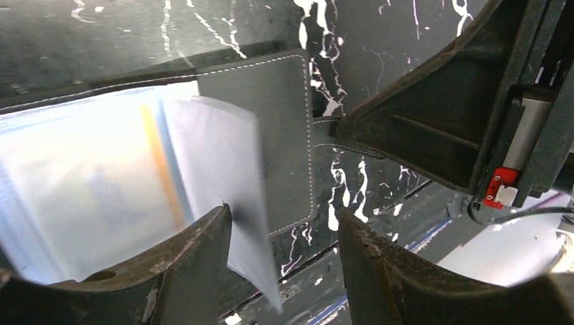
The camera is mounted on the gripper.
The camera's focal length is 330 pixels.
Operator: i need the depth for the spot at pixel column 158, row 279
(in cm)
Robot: 6.9 cm
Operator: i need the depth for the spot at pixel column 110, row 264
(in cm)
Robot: 15.6 cm
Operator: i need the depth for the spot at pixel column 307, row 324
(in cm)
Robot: 27.7 cm
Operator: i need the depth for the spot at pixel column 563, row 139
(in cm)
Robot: 11.6 cm
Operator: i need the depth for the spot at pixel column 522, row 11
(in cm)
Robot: 11.7 cm
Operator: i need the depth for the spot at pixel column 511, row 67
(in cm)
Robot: 12.0 cm
